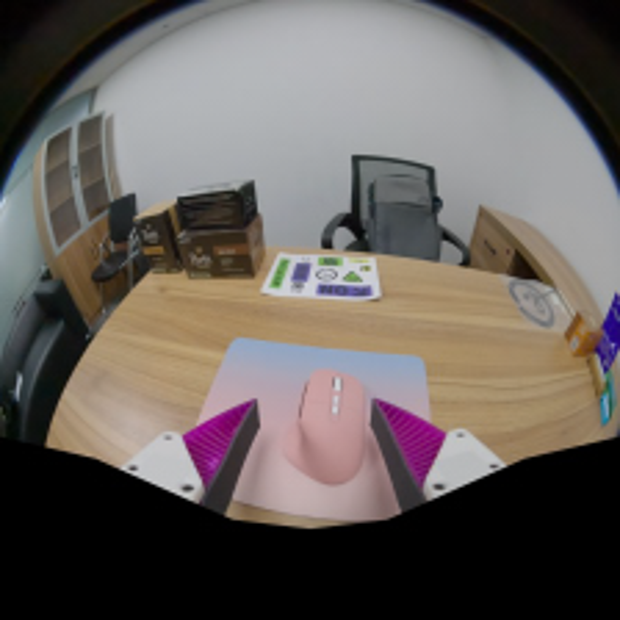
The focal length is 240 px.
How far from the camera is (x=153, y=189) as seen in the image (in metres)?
1.527

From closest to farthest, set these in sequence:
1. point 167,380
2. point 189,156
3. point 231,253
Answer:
point 167,380 → point 231,253 → point 189,156

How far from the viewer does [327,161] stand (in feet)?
4.271

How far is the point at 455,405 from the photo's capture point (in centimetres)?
24.0

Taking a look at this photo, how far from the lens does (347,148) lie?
1.221 meters

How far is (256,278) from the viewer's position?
0.453 m

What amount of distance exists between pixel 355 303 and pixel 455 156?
1.444 m

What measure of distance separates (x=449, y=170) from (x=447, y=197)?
0.199 metres

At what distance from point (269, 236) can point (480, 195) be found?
1555mm

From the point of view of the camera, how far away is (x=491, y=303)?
0.378m

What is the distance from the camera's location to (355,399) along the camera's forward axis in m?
0.243

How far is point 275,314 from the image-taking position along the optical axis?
37.6 cm

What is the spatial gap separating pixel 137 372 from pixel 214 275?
0.801ft

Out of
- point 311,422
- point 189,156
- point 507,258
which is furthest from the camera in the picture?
point 189,156

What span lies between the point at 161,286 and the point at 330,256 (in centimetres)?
37.3

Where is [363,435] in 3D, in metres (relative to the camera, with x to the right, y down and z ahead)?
(0.055, 0.130, 0.221)

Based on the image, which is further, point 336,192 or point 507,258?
point 336,192

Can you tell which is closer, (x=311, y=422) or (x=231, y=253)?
(x=311, y=422)

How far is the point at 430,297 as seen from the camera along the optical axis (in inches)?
15.55

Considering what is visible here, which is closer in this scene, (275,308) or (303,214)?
(275,308)

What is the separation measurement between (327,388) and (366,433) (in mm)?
65

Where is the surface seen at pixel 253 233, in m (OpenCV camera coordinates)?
(-0.105, -0.139, 0.424)

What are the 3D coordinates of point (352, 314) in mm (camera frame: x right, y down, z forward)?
(66, 7, 370)
